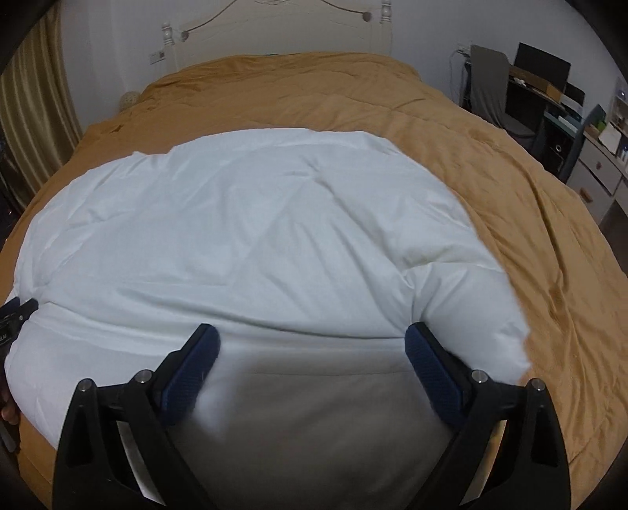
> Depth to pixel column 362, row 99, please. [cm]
55.8
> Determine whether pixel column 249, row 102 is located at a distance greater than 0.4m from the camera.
Yep
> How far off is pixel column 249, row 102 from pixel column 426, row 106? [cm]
51.4
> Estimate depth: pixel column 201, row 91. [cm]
77.5
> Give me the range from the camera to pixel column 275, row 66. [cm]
92.1
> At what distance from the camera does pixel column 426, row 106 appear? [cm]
54.0
